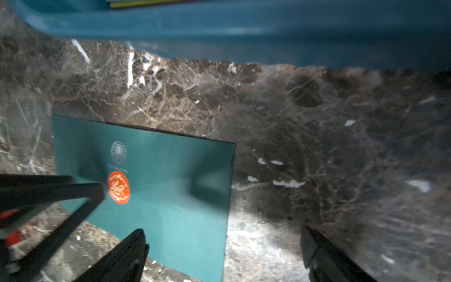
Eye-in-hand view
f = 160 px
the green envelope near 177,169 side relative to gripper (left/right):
left
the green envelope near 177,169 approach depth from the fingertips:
1.7 inches
